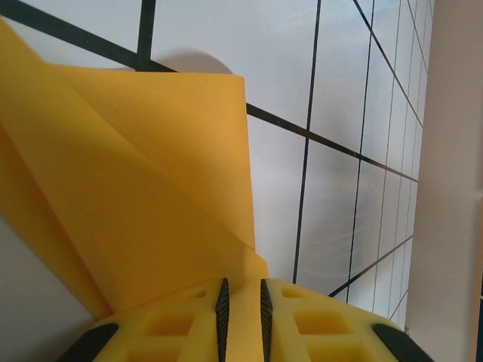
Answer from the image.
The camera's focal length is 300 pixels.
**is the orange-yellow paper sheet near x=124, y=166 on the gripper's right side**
no

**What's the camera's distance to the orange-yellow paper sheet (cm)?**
6.8

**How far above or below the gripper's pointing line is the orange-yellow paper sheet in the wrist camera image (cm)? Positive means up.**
+4.5

